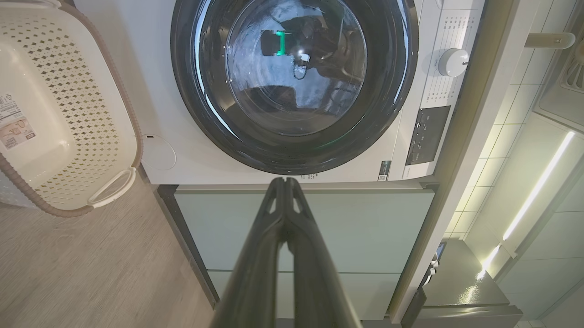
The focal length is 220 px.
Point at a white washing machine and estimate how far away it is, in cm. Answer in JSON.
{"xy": [299, 88], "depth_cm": 50.6}
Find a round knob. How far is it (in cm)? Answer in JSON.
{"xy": [453, 64], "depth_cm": 44.3}
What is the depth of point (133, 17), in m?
0.45
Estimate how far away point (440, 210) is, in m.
0.64
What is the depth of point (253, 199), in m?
0.68
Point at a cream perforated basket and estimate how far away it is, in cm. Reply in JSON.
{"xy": [71, 145], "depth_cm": 44.8}
